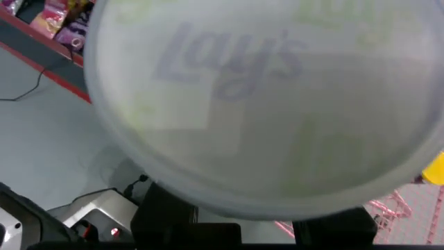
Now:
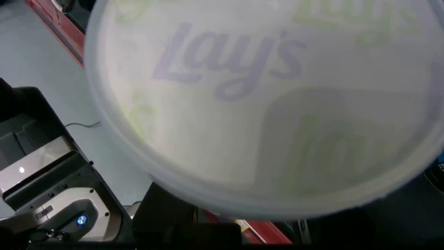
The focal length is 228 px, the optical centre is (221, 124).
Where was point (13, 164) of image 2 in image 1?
out of view
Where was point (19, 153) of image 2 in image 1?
out of view
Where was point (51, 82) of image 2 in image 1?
out of view
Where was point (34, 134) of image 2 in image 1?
out of view
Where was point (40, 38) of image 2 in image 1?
out of view
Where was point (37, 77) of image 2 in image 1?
out of view
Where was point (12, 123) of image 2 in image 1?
out of view
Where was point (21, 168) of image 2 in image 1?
out of view
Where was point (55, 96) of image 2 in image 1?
out of view
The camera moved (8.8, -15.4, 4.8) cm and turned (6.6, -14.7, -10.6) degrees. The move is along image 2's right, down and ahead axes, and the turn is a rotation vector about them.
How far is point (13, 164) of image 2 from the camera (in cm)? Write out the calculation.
Match in image 1: out of view, so can't triangulate
Estimated depth ≈ 44.8 cm
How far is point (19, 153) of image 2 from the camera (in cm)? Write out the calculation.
Match in image 1: out of view, so can't triangulate
Estimated depth ≈ 46.5 cm
